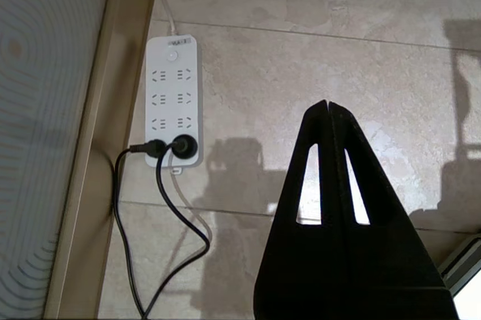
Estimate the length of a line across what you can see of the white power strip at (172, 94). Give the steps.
Actual size ≈ 22.5 cm
Edge pixels: (172, 36), (174, 167)
Size in the image = √((174 − 172)² + (167 − 36)²) = 131 px
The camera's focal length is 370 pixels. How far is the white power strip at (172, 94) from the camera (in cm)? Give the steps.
Depth = focal length × actual size / size in the image = 370 × 22.5 / 131 = 63.5 cm
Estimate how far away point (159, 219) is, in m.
0.60
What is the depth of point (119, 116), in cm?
60.1
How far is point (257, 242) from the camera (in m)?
0.61
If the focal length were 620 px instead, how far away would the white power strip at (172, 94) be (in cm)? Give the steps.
Depth = focal length × actual size / size in the image = 620 × 22.5 / 131 = 106.5 cm
